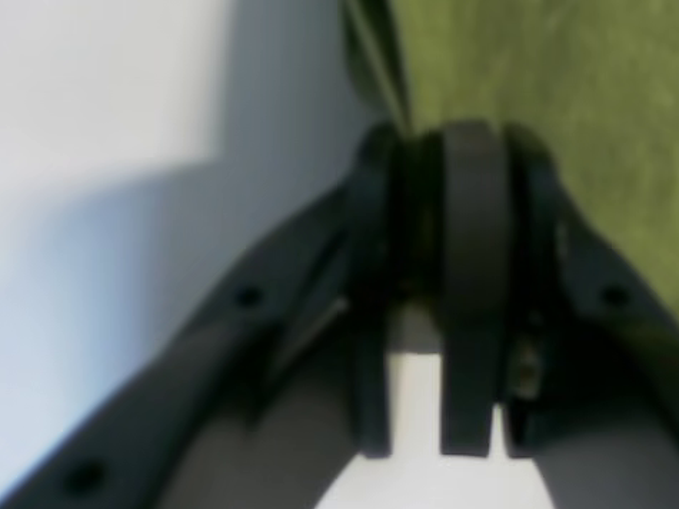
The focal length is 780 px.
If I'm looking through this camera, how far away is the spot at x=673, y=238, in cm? About 14.6 centimeters from the camera.
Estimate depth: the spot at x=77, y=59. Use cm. 12.1 centimeters or so.
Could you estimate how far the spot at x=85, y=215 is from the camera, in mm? Maybe 122 millimeters.
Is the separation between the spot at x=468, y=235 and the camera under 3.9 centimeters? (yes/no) No.
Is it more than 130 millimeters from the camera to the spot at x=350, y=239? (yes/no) No.
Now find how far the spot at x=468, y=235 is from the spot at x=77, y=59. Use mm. approx 67 millimeters
